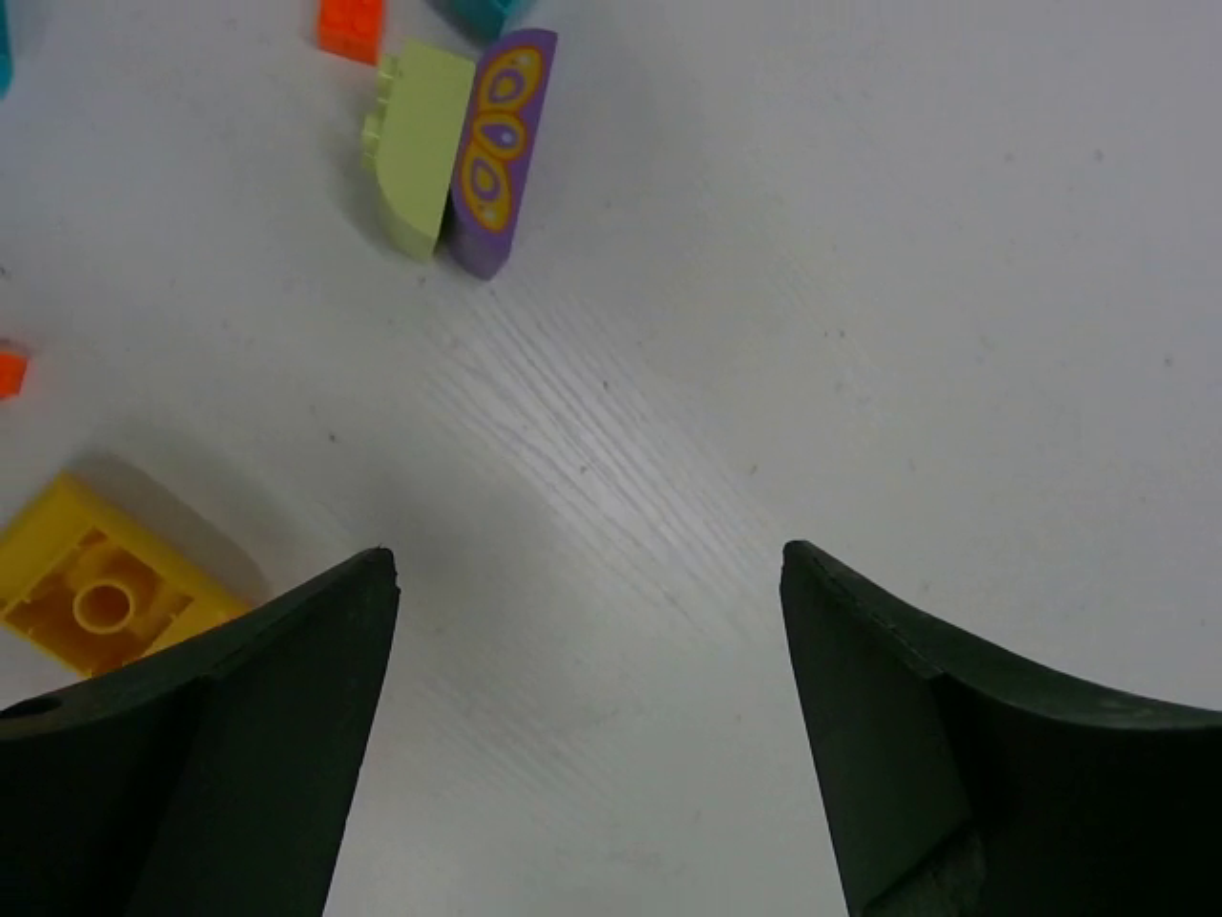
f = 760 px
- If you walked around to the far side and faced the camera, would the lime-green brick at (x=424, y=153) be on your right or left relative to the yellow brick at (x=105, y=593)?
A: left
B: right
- A
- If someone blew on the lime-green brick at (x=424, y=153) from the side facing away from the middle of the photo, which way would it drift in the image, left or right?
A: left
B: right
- B
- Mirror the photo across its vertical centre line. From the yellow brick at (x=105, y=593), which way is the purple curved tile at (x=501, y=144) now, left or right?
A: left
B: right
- A
